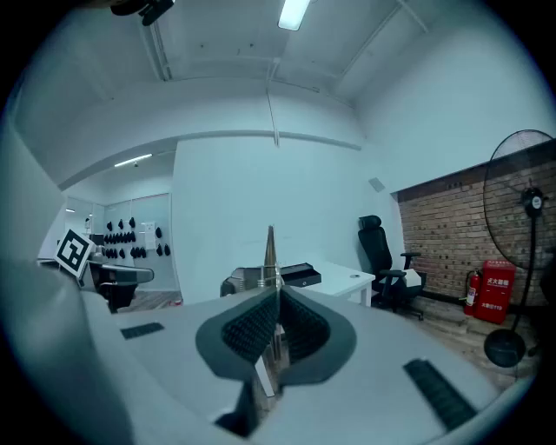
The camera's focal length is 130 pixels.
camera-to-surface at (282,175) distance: 1.3 meters
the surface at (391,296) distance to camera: 1.0 meters
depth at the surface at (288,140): 1.3 meters
